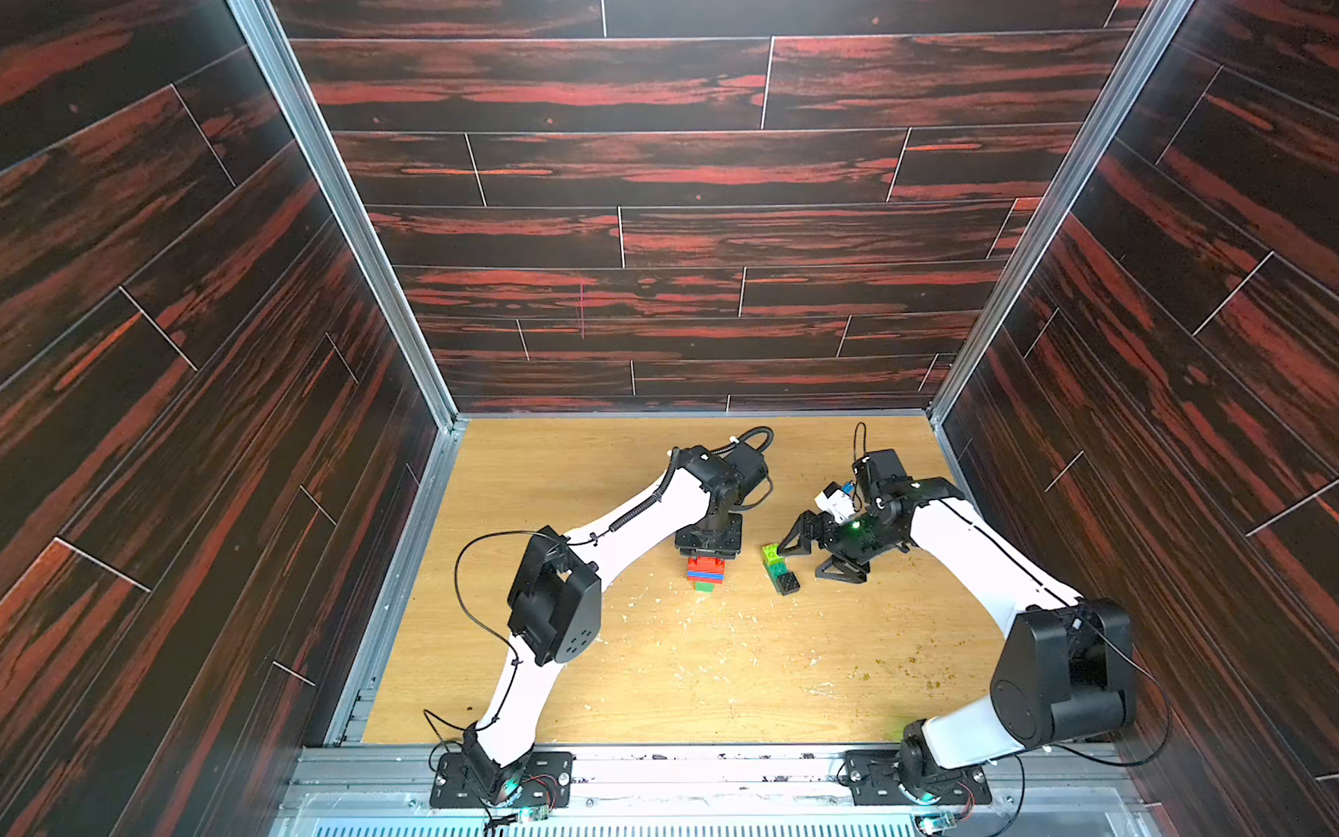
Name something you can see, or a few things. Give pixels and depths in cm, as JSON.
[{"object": "teal green long lego brick", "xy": [774, 570], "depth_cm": 95.1}, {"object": "black square lego brick", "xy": [788, 582], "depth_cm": 91.3}, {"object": "aluminium front rail", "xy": [334, 789], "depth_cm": 74.2}]
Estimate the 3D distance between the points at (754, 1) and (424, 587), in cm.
133.9
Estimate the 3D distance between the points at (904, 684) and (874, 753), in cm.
12.7
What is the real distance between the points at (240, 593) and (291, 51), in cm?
74.7
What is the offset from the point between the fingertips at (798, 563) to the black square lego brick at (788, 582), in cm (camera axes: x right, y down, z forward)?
0.1, 4.9, 7.3
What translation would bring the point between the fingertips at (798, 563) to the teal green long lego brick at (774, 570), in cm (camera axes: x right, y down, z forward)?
-1.6, 3.4, 11.0
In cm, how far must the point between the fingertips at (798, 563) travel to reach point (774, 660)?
17.5
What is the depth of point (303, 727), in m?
0.782
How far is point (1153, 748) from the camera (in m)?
0.715
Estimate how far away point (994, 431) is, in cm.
104.5
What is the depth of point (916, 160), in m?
0.812
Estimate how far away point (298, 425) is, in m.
0.758
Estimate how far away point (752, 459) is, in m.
0.714
